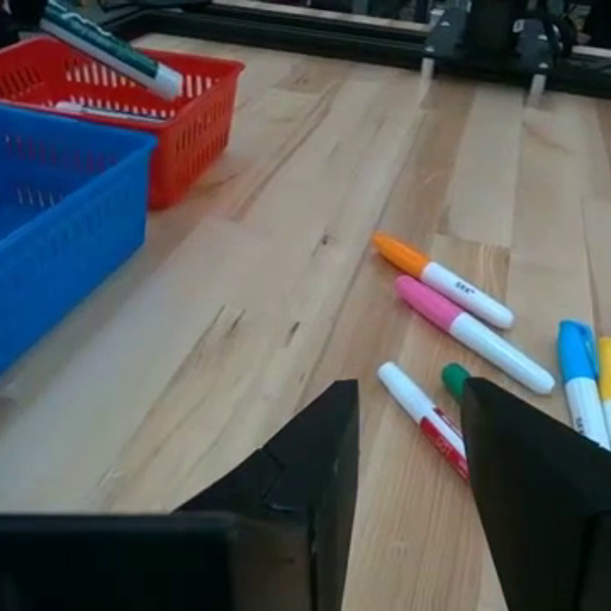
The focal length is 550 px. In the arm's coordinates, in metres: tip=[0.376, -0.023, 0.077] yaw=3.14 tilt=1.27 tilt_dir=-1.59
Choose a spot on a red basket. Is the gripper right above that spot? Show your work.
Red basket: at (34, 75)
Spot straight below the gripper: (389, 608)
Offset right in the picture ≈ -0.235 m
Offset up in the picture ≈ 0.315 m
Picture right, in the arm's axes = (cos(yaw), sin(yaw)) = (cos(3.14), sin(3.14)) = (-1.000, 0.002)
Picture up, in the arm's axes = (-sin(yaw), cos(yaw)) = (-0.002, -1.000)
Move = offset right · picture right + offset up · picture up = -0.235 · (-1.000, 0.002) + 0.315 · (-0.002, -1.000) = (0.234, -0.315) m
Target = tip + move = (0.376, -0.023) + (0.234, -0.315) = (0.610, -0.338) m
Distance to move = √(0.234² + (-0.315)²) = 0.392 m
Lined up (within 0.02 m)? 0.392 ≥ 0.02, so no
